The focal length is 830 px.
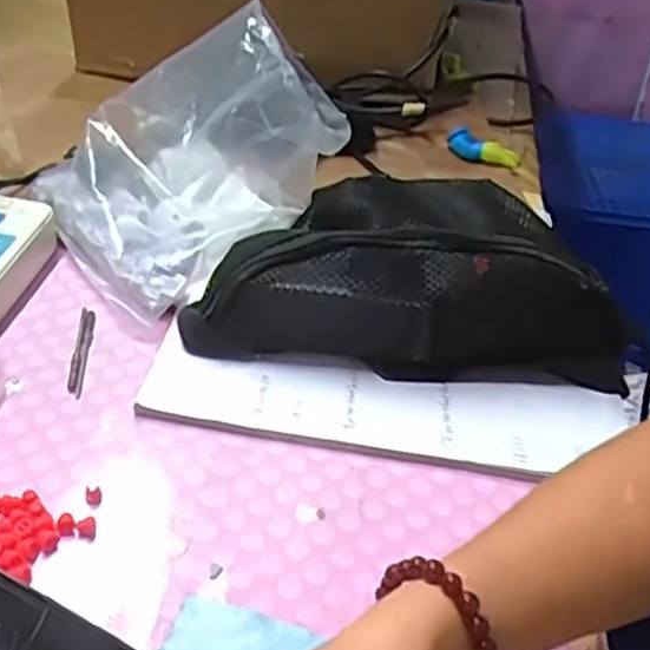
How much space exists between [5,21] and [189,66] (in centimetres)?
69.3

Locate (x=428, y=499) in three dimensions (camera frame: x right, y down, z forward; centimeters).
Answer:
(5.7, 9.6, 45.9)

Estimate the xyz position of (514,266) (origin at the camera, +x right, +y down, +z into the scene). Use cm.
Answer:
(11.6, -3.6, 50.9)

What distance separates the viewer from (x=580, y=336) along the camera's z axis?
1.693 ft

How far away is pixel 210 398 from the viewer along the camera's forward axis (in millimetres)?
503

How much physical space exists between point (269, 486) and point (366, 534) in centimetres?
6.0

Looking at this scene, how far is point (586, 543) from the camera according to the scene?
315mm

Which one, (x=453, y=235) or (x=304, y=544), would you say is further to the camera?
(x=453, y=235)

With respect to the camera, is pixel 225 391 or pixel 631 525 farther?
pixel 225 391

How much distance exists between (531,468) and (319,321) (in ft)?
0.506

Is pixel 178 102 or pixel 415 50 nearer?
pixel 178 102

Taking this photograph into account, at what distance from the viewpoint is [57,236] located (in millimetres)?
623

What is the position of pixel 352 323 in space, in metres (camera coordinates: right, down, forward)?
(0.017, -0.001, 0.518)

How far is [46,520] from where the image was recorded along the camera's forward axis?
0.417 metres

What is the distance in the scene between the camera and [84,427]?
47.9 cm

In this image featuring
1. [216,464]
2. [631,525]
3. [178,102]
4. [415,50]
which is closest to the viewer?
[631,525]

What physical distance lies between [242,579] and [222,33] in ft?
1.468

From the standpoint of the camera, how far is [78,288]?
0.591 meters

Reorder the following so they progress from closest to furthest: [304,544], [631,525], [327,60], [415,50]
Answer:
[631,525], [304,544], [415,50], [327,60]

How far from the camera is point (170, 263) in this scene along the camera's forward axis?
0.602 meters

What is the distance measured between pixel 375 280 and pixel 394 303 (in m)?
0.019

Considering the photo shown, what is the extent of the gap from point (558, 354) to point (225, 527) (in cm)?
23.3

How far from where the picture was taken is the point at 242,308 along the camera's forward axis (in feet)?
1.711
